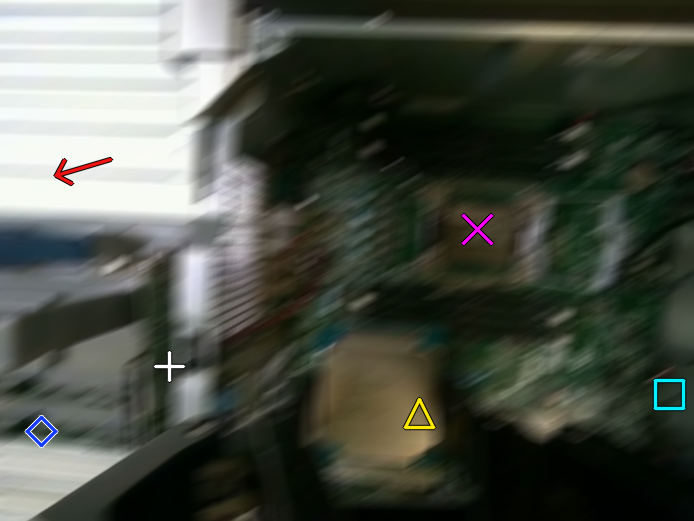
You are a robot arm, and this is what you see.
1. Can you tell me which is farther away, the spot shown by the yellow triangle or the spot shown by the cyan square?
The spot shown by the cyan square, I'd say.
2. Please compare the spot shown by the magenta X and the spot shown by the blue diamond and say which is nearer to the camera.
The spot shown by the magenta X is closer to the camera.
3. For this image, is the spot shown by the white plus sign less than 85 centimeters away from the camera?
Yes.
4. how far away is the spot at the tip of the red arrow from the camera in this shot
Approximately 38.5 centimeters.
